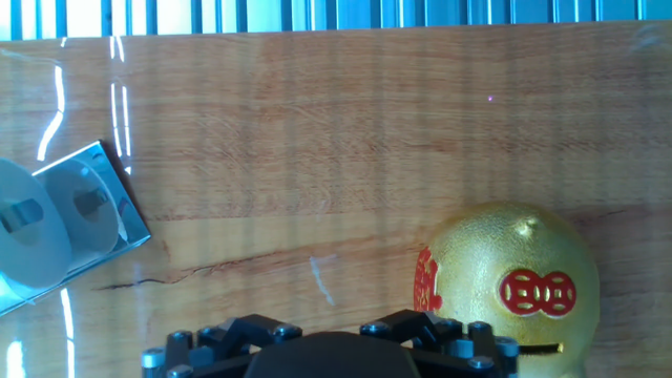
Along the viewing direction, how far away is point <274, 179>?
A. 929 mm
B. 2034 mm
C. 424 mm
C
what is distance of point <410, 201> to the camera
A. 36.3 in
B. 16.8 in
B
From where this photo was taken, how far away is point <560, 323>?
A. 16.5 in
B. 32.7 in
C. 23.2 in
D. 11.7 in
D
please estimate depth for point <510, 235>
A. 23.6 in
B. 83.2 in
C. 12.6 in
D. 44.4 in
C
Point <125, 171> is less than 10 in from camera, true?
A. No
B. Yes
A
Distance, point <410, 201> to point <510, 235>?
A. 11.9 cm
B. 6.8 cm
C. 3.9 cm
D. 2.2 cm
A
